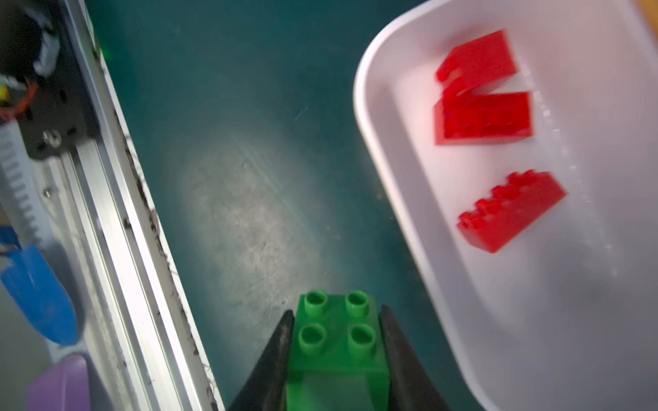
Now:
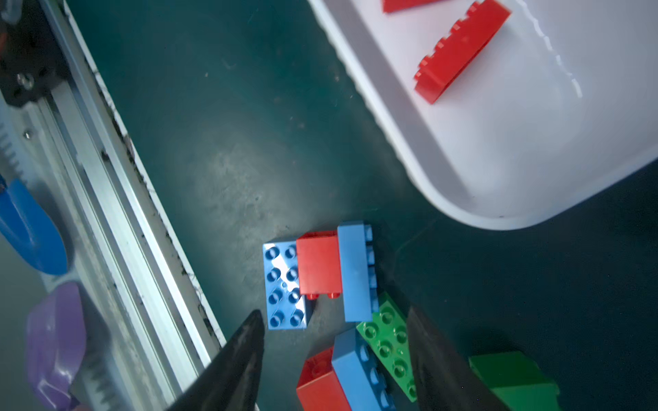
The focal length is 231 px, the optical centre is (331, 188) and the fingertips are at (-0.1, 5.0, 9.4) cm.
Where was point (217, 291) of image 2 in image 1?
[229, 381]
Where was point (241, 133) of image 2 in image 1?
[274, 231]
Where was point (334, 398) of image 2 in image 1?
out of view
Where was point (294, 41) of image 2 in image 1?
[338, 150]
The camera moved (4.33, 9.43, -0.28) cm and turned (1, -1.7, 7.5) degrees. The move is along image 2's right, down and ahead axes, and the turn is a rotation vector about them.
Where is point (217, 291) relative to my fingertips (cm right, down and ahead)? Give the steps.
In image 1: (229, 381)
Lens distortion: small
With the camera's turn undone = (229, 381) rotated by (-1, 1.7, -7.5) degrees = (262, 397)
Parallax in y = 397 - 291 = 106 px
Pixels from centre = 397 - 188 = 209 px
Depth = (focal length · move down - pixels from centre · move ahead) / parallax = (231 · 9.43 - 209 · (-0.28)) / 106 = (2178.33 - (-58.52)) / 106 = 2236.85 / 106 = 21.1 cm
Right of the camera ≈ -10.4 cm
Down from the camera ≈ 8.8 cm
Offset = (right, down, depth) - fingertips = (-10.4, 8.8, 21.1) - (-0.1, 5.0, 9.4) = (-10.3, 3.8, 11.7) cm
Is that point where the fingertips would close? no
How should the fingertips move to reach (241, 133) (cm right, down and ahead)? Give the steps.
In image 1: (274, 231)
Lens distortion: small
With the camera's turn undone = (274, 231) rotated by (-1, 1.7, -7.5) degrees = (287, 241)
Parallax in y = 241 - 133 = 108 px
Pixels from centre = 241 - 188 = 53 px
Depth = (focal length · move down - pixels from centre · move ahead) / parallax = (231 · 9.43 - 53 · (-0.28)) / 108 = (2178.33 - (-14.84)) / 108 = 2193.17 / 108 = 20.3 cm
Right of the camera ≈ -7.9 cm
Down from the camera ≈ -4.5 cm
Offset = (right, down, depth) - fingertips = (-7.9, -4.5, 20.3) - (-0.1, 5.0, 9.4) = (-7.8, -9.5, 10.9) cm
Is that point where the fingertips would close? no
